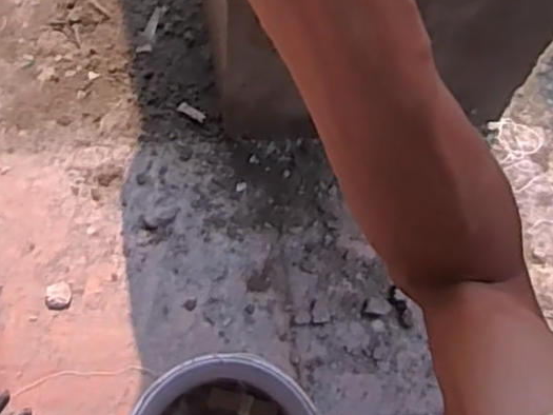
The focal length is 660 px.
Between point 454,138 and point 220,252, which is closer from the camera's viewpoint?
point 454,138

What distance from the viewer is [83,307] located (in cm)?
81.4

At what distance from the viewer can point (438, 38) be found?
753 mm

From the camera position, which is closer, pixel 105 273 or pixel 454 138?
pixel 454 138

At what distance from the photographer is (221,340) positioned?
0.816m

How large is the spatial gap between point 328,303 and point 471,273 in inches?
19.18

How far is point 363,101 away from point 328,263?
23.30 inches

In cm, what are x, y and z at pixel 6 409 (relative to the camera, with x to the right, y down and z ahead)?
(-31.7, 23.7, 75.2)

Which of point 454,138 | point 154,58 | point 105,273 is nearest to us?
point 454,138

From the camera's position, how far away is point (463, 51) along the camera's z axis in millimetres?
793

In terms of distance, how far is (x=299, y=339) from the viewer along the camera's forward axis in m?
0.823

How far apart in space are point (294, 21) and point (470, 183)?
134 mm

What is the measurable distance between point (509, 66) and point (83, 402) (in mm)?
664

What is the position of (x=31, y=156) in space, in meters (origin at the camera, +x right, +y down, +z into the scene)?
(-0.336, -0.070, 0.889)

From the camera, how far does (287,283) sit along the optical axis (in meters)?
0.854

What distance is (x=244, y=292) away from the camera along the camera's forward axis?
84.5cm

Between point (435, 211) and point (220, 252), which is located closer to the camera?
point (435, 211)

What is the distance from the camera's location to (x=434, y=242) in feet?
1.196

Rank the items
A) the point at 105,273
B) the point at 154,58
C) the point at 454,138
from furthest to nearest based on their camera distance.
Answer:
the point at 154,58 > the point at 105,273 > the point at 454,138

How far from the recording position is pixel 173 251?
856mm

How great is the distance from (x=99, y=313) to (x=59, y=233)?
0.407 ft

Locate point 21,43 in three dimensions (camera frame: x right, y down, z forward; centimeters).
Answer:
(-35.8, -23.0, 91.9)

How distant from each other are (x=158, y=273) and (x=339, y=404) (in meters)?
0.277
